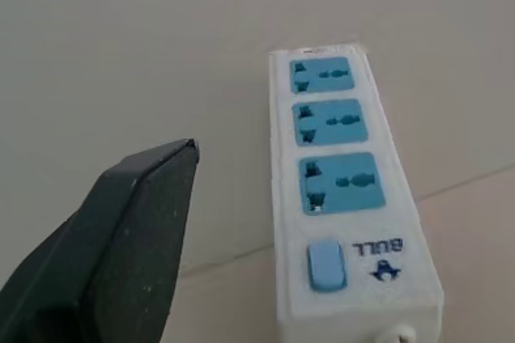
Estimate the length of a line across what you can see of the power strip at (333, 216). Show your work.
Actual size ~ 5.3 cm
Edges: (273, 219), (415, 212)
Size in the image = sqrt((415 - 273)**2 + (219 - 212)**2) = 142 px
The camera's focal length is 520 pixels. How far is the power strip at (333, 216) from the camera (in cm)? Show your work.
Depth = focal length * actual size / size in the image = 520 * 5.3 / 142 = 19.4 cm
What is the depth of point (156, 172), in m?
0.080
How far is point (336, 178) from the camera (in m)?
0.205
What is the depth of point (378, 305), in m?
0.160
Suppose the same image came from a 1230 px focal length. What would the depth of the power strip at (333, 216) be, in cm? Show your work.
Depth = focal length * actual size / size in the image = 1230 * 5.3 / 142 = 45.9 cm
